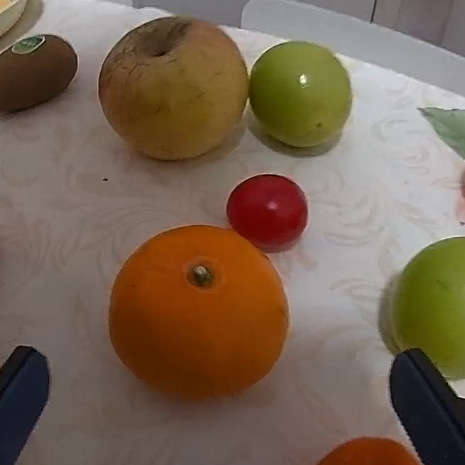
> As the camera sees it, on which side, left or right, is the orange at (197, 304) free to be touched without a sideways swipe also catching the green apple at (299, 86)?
left
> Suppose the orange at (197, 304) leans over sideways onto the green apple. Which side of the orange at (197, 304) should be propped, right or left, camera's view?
right
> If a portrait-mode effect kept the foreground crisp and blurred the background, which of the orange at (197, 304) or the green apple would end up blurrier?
the green apple
